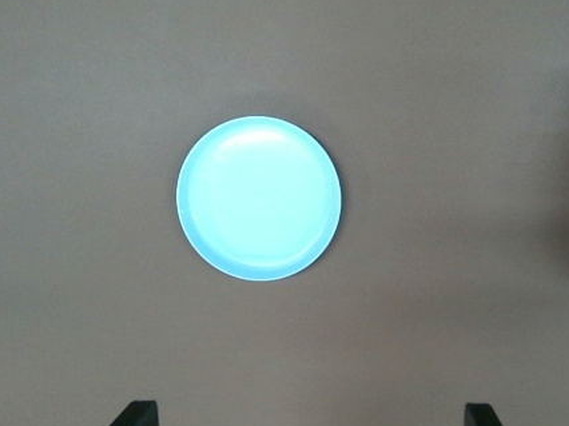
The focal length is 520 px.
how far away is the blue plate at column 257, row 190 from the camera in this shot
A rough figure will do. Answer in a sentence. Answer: The distance from the camera to the blue plate at column 257, row 190 comes out to 0.59 metres.
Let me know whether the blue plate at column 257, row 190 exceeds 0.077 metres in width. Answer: yes
